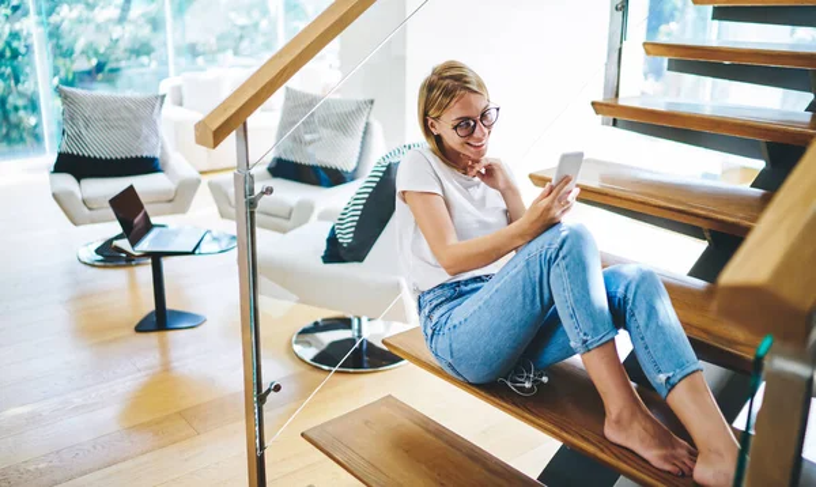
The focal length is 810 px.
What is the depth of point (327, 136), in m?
2.014
